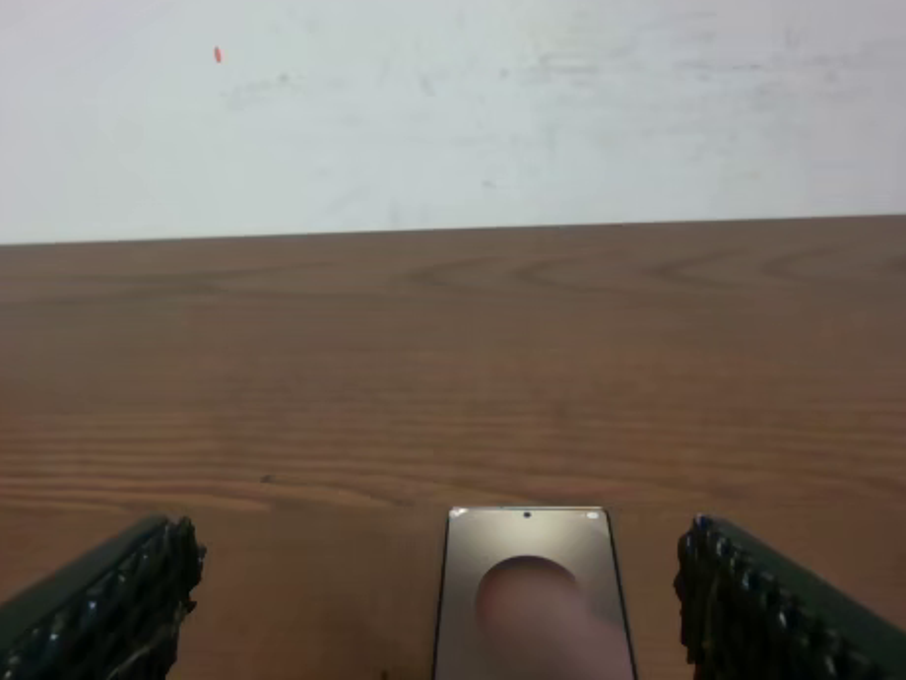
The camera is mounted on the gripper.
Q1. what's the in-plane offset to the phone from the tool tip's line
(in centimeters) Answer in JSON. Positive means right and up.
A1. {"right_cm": 3.9, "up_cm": -14.5}

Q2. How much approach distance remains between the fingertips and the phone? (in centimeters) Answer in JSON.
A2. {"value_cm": 11.1}

